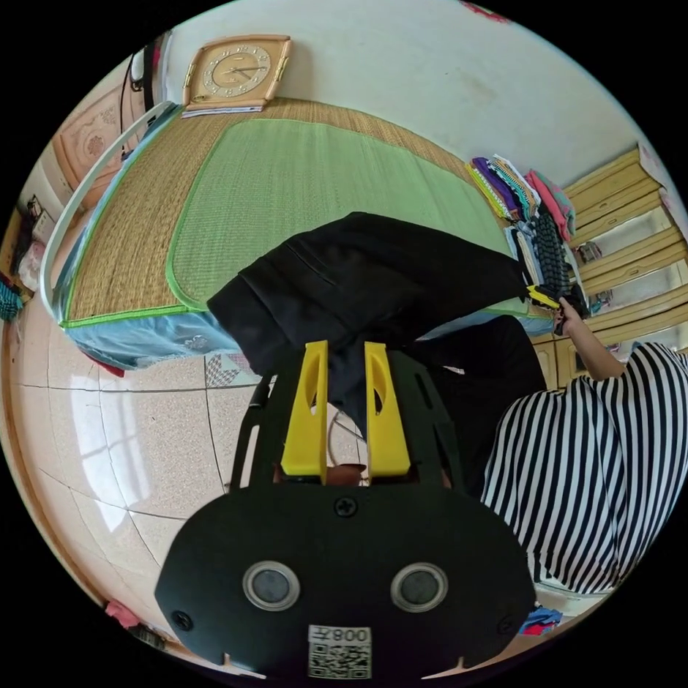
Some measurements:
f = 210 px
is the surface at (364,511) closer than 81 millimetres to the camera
yes
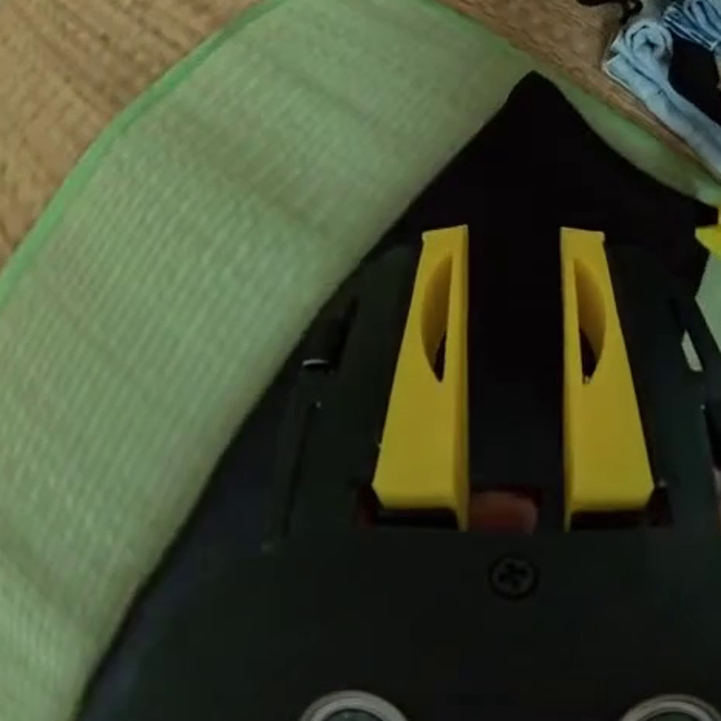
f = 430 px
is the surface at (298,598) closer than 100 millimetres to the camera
yes
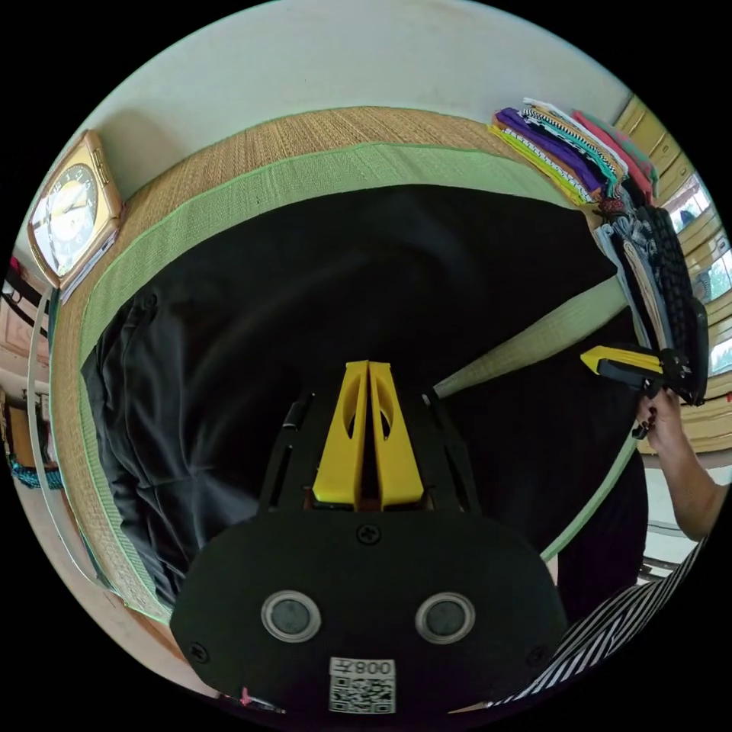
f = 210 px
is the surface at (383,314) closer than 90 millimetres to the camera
no
